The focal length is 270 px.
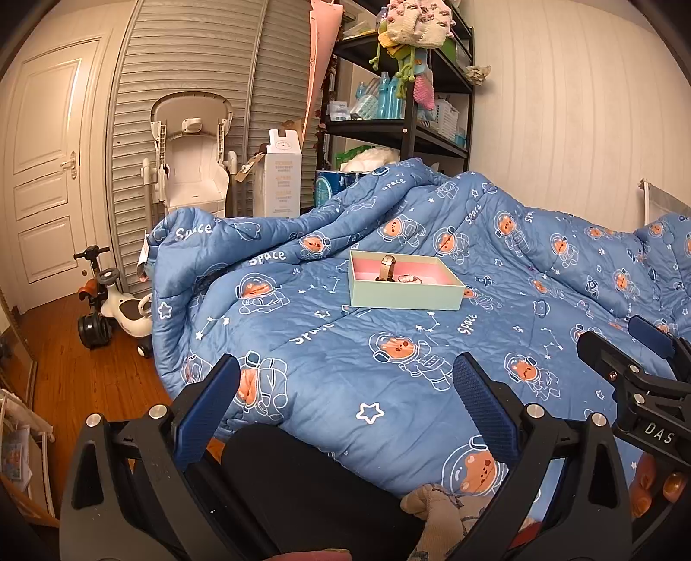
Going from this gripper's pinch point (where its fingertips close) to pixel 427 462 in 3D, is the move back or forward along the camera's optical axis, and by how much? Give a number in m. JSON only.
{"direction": "forward", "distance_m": 0.052}

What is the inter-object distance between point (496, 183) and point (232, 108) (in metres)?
1.61

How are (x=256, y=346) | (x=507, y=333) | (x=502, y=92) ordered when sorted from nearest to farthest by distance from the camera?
(x=256, y=346) → (x=507, y=333) → (x=502, y=92)

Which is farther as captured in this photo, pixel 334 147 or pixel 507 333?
pixel 334 147

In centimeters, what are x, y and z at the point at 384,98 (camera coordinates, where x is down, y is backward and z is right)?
(-74.6, -90.5, 16.4)

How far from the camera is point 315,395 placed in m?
0.25

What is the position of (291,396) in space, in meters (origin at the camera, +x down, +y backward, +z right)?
(0.123, -0.254, -0.055)

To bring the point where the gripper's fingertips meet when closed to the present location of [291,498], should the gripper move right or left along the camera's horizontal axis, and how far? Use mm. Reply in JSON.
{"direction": "left", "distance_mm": 45}

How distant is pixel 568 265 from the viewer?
1.749ft

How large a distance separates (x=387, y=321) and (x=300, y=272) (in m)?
0.20

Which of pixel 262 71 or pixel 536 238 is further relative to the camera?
pixel 262 71

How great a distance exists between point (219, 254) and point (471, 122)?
5.276ft

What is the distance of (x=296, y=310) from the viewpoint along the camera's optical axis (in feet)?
1.27

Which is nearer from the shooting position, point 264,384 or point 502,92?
point 264,384

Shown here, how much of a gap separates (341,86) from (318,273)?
6.843ft

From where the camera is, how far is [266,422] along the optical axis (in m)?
0.27

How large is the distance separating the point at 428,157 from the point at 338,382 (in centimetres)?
169.0

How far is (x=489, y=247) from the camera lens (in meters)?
0.63

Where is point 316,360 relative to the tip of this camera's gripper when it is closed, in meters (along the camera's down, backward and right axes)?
(0.059, -0.164, -0.032)

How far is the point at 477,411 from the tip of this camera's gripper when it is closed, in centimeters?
7.2

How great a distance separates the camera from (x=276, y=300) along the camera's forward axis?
39.9 cm

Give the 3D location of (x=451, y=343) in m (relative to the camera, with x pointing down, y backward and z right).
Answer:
(0.095, -0.357, 0.156)

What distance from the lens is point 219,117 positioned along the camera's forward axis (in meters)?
1.15

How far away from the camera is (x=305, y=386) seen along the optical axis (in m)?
0.26

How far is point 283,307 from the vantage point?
38.3cm

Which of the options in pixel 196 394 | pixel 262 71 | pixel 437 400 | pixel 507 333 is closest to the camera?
pixel 196 394

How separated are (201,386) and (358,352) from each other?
9.97 inches
